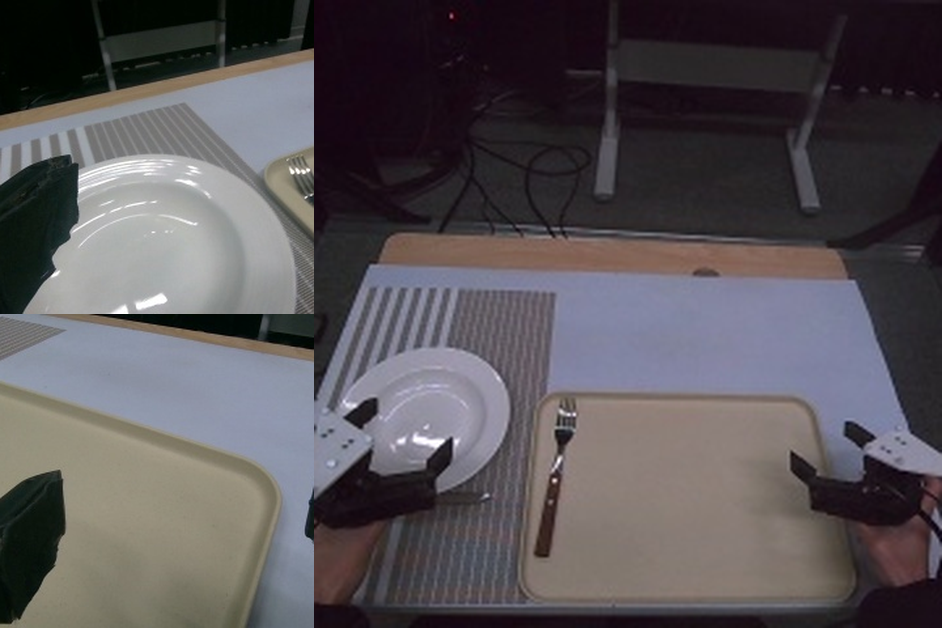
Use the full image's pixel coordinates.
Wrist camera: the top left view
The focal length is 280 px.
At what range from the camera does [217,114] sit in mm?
394

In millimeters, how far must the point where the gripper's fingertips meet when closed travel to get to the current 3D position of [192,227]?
134

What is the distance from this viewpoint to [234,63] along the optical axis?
80.38 inches

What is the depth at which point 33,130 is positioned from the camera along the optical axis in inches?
15.93

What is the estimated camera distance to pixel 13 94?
1758mm

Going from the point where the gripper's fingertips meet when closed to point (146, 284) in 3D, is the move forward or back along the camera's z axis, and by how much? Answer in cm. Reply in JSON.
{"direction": "forward", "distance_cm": 9.4}

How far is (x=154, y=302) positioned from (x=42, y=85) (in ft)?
6.074

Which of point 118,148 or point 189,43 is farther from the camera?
point 189,43

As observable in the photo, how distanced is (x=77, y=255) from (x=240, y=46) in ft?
7.687

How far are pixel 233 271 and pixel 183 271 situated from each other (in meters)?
0.038

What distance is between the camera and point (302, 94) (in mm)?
417

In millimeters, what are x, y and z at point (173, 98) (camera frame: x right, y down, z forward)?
(26, -91, 441)

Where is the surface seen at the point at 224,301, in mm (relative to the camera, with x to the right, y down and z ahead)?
(43, 93, 178)

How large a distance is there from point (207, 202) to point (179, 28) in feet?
5.491

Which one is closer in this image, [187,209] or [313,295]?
[313,295]

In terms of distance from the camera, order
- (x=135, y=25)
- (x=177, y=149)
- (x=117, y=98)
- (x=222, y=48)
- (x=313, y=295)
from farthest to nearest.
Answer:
(x=222, y=48) > (x=135, y=25) > (x=117, y=98) > (x=177, y=149) > (x=313, y=295)

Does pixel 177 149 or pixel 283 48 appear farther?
pixel 283 48

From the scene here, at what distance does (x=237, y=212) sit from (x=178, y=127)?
0.183 metres

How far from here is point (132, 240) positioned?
23.4cm

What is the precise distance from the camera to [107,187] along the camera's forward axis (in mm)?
259

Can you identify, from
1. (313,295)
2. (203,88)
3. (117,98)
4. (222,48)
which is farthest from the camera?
(222,48)

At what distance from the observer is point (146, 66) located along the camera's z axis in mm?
2075

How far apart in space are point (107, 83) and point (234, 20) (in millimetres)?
1093

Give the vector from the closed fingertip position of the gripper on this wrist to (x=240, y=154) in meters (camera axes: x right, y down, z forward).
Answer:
(0.072, -0.009, 0.207)

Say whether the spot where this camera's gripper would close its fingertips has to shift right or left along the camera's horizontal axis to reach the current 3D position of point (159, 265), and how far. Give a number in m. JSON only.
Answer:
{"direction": "left", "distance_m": 0.021}

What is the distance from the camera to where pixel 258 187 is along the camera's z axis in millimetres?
273

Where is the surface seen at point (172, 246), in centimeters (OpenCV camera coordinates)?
(1.2, 7.1, 22.5)
